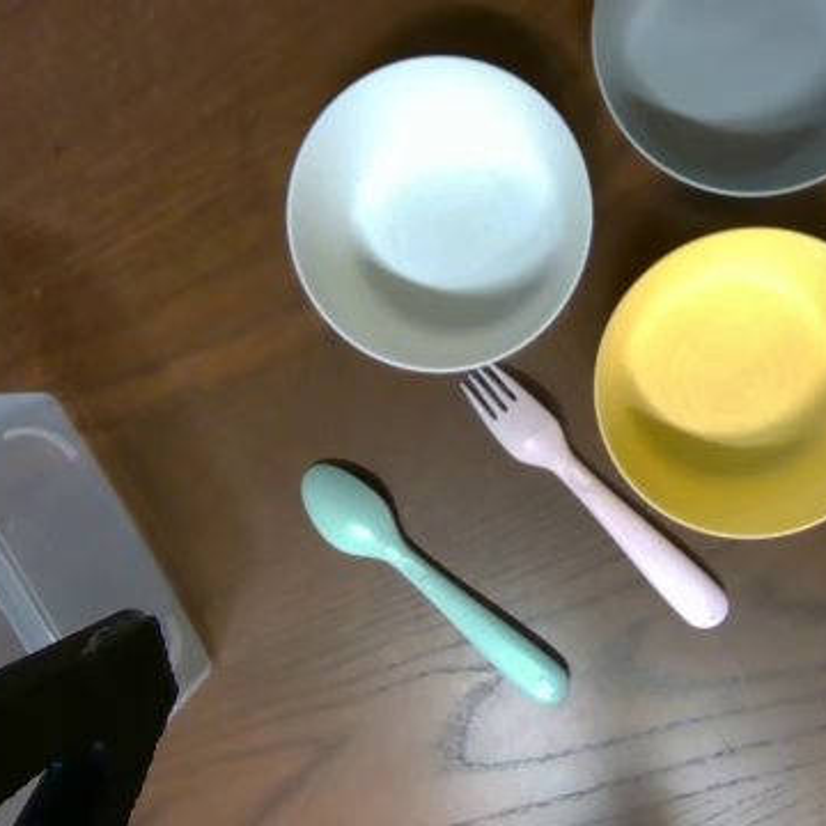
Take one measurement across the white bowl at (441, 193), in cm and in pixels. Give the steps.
Actual span ≈ 12.1 cm
Opposite edges: (439, 58), (439, 370)
Span in the image = 370 - 58 = 312 px
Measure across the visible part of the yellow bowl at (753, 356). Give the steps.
Actual span ≈ 12.1 cm
Opposite edges: (753, 230), (753, 538)
Span in the image = 538 - 230 = 308 px
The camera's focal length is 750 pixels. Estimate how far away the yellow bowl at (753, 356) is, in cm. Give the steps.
Distance from the camera = focal length × actual span / span in the image = 750 × 12.1 / 308 = 29.5 cm
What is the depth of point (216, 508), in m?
0.361
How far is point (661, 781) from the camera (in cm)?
35.5
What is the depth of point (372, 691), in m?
0.365
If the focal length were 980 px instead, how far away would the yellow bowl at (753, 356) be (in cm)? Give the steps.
Distance from the camera = focal length × actual span / span in the image = 980 × 12.1 / 308 = 38.5 cm
